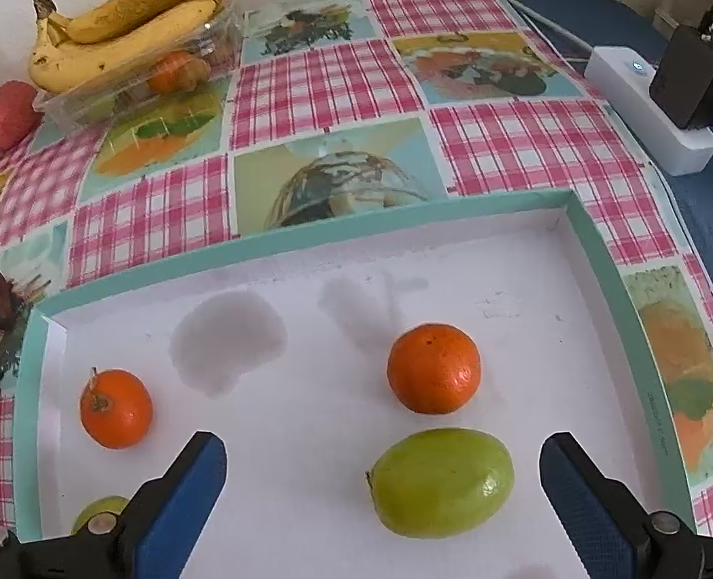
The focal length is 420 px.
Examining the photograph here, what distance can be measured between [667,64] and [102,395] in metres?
0.361

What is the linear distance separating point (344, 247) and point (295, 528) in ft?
0.410

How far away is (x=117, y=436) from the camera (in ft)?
0.494

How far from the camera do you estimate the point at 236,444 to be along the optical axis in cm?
16.6

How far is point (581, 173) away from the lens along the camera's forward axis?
210 mm

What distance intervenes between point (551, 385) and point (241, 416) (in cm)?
13.6

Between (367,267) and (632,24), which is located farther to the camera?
(632,24)

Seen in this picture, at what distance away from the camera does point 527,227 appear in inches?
7.62

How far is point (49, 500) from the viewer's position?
151 mm

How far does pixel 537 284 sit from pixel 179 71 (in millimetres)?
297

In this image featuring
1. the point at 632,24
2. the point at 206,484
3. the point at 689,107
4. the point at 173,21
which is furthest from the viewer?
the point at 632,24

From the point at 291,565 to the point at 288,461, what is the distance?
0.045 metres

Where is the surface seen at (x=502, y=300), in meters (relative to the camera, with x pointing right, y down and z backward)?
(0.067, 0.005, -0.184)

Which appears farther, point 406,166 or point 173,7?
point 173,7

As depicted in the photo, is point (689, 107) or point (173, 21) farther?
point (173, 21)

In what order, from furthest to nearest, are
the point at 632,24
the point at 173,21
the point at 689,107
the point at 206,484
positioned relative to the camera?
the point at 632,24
the point at 173,21
the point at 689,107
the point at 206,484

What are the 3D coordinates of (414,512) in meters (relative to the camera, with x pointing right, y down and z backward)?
(0.018, 0.071, -0.120)

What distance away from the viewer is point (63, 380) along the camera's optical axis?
189 millimetres

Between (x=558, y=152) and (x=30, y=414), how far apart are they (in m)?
0.327

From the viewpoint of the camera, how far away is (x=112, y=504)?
0.427ft

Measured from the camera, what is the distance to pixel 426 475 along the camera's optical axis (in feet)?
0.403

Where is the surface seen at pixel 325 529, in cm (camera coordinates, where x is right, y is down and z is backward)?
(-1.4, 9.5, -14.6)

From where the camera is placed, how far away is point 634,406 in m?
0.145
